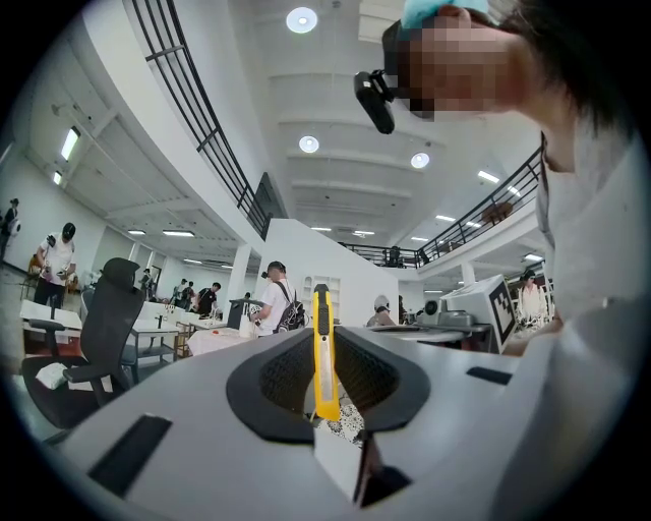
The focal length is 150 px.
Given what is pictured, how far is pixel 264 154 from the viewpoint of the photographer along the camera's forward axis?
3423 millimetres

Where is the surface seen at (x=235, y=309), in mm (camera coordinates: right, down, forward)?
(-1474, 912, 2301)

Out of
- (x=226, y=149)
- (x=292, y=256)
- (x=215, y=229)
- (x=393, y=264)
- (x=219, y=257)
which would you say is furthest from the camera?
(x=393, y=264)

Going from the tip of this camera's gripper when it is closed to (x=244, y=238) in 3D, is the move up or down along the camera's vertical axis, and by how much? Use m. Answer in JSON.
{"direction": "up", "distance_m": 0.420}

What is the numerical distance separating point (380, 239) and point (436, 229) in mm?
3118

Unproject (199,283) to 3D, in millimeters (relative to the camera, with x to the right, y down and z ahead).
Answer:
(-4935, 1107, 5132)

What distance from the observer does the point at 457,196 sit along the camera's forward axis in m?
4.726

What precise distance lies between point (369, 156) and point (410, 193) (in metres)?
2.416

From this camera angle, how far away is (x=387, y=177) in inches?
195.20

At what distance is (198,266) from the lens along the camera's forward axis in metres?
5.367

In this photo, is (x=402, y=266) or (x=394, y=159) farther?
(x=402, y=266)

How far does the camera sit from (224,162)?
2.250m

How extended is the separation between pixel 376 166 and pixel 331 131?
192.0cm

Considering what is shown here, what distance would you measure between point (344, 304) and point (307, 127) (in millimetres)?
4903

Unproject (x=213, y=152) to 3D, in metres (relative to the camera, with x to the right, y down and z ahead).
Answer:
(-1.794, -1.698, 1.895)

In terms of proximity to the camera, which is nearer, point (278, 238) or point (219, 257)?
point (278, 238)

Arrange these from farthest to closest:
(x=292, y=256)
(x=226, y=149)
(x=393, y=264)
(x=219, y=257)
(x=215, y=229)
(x=393, y=264) > (x=219, y=257) > (x=292, y=256) > (x=215, y=229) > (x=226, y=149)

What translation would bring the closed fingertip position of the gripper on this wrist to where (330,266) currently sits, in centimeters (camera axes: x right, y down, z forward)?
(17.2, 20.9, 380.6)

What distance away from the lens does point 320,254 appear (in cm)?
401.4

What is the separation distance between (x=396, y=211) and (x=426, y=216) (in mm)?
1392

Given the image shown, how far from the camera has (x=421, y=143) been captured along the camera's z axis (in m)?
3.491

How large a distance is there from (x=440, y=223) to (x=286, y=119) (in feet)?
25.093

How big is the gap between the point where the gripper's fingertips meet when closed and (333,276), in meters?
3.744

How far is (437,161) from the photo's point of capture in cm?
382.7

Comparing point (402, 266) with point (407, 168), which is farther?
point (402, 266)

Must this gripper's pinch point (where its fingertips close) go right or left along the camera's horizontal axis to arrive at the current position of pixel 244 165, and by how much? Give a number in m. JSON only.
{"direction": "left", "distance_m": 1.747}

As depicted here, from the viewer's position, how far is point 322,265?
3907mm
